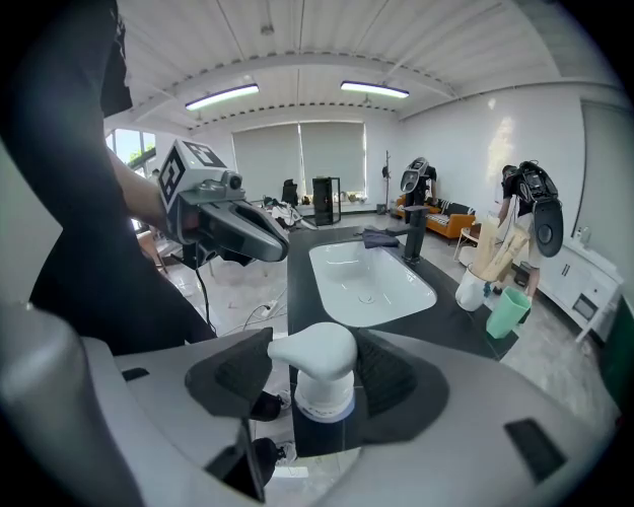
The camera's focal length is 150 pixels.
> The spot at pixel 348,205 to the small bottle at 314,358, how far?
14.1 feet.
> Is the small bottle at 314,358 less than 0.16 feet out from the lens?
No.
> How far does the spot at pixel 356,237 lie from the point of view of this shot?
2.3 feet.
